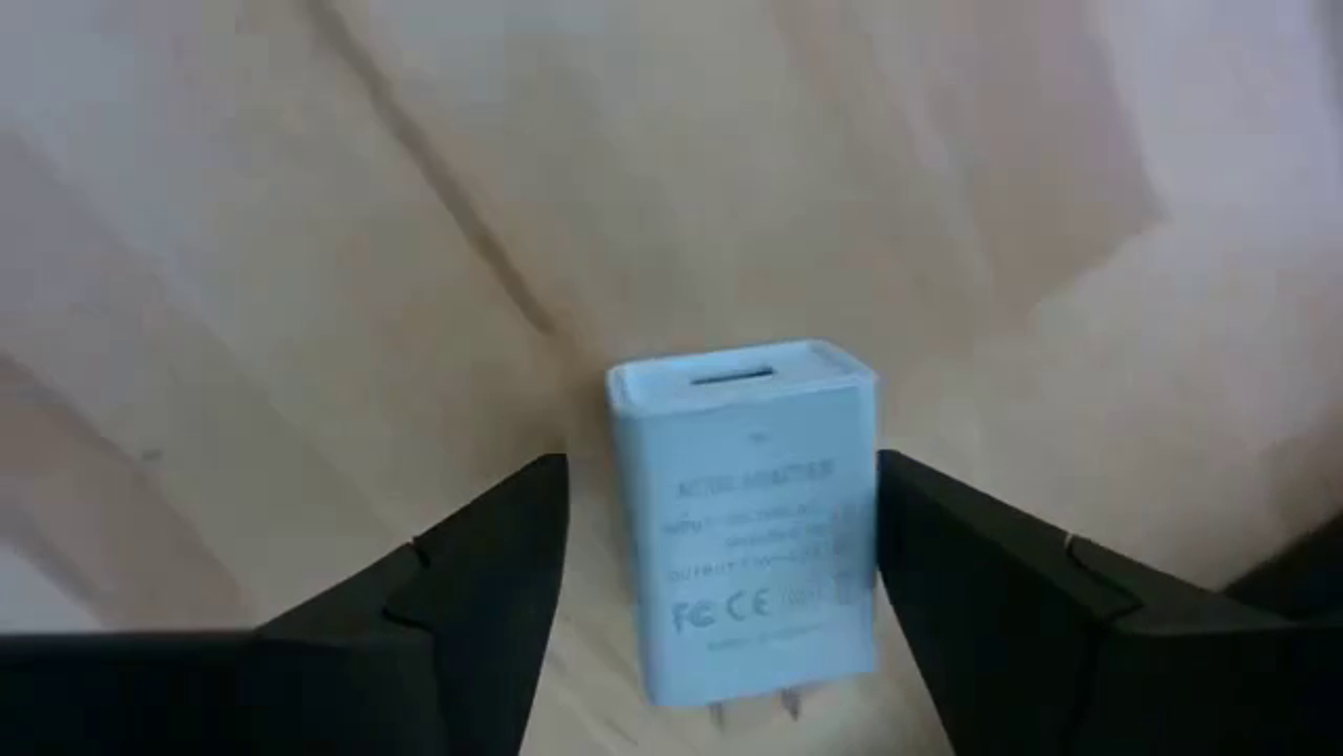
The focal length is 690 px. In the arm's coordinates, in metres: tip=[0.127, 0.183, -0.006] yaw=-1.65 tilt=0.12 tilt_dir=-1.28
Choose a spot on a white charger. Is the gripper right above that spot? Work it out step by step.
White charger: pixel (748, 523)
Spot straight below the gripper: (733, 490)
Offset right in the image ≈ -0.002 m
Offset up in the image ≈ 0.006 m (as if seen from straight overhead; perspective puts the point's pixel below the landing spot)
Image right, in the arm's axes = (cos(yaw), sin(yaw)) = (cos(-1.65), sin(-1.65)) = (-0.079, -0.997)
Image up, in the arm's axes = (-sin(yaw), cos(yaw)) = (0.997, -0.079)
Move = offset right * image right + offset up * image up = -0.002 * (-0.079, -0.997) + 0.006 * (0.997, -0.079) = (0.006, 0.002) m
New position = tip + move = (0.127, 0.183) + (0.006, 0.002) = (0.133, 0.185) m
Length of the move = sqrt(0.006^2 + 0.002^2) = 0.006 m
Lined up (within 0.02 m)? 0.006 < 0.02, so yes
